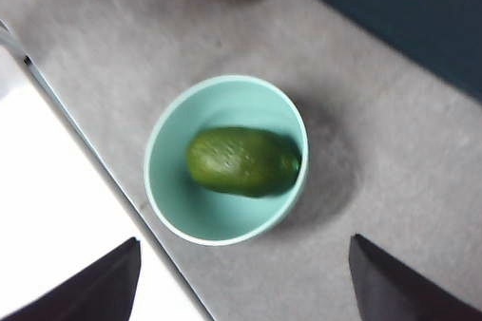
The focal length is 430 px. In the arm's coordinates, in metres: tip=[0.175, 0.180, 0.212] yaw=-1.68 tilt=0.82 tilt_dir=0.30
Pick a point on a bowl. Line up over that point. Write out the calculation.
Bowl: pixel (204, 217)
Spot straight below the gripper: (355, 286)
Gap right in the image: about -0.101 m
Gap up in the image: about 0.048 m
Image right, in the arm's axes = (cos(yaw), sin(yaw)) = (cos(-1.68), sin(-1.68)) = (-0.109, -0.994)
Image up, in the arm's axes = (-sin(yaw), cos(yaw)) = (0.994, -0.109)
Move = gap right * image right + gap up * image up = -0.101 * (-0.109, -0.994) + 0.048 * (0.994, -0.109) = (0.059, 0.095) m
Target = tip + move = (0.175, 0.180) + (0.059, 0.095) = (0.234, 0.275) m
Length of the move = sqrt(0.059^2 + 0.095^2) = 0.112 m
Lined up already (within 0.02 m)? 0.112 >= 0.02, so no
